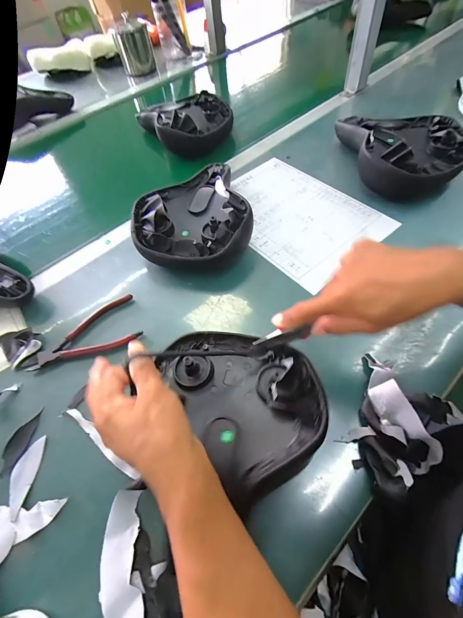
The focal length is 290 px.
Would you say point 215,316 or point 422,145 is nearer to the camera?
point 215,316

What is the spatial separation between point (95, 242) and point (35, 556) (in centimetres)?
43.1

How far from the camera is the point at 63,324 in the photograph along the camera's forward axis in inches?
16.43

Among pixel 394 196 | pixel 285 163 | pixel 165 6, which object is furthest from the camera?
pixel 165 6

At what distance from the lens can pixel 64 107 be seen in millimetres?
844

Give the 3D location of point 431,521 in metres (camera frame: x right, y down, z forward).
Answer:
(0.218, 0.231, 0.315)

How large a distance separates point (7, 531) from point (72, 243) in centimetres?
47.8

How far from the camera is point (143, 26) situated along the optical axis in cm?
95.8

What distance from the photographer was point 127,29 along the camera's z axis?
91.7 centimetres

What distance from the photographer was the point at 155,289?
439mm

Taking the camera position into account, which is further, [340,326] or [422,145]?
[422,145]

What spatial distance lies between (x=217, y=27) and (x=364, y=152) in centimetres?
88.5

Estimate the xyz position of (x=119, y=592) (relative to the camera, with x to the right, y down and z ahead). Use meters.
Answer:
(-0.097, 0.245, 0.250)

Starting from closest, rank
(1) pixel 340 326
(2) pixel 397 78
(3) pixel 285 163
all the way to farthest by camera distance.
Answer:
(1) pixel 340 326, (3) pixel 285 163, (2) pixel 397 78

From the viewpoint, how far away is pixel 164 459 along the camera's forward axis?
190 millimetres

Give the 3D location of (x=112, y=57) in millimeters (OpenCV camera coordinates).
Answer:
(-438, -924, 1062)

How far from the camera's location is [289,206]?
51.9cm

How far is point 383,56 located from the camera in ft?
3.735

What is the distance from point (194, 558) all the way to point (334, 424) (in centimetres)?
28.5

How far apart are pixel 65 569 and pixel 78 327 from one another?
0.265 metres

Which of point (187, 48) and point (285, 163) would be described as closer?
point (285, 163)

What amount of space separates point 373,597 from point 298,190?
57.9cm

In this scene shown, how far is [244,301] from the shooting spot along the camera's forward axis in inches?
16.20
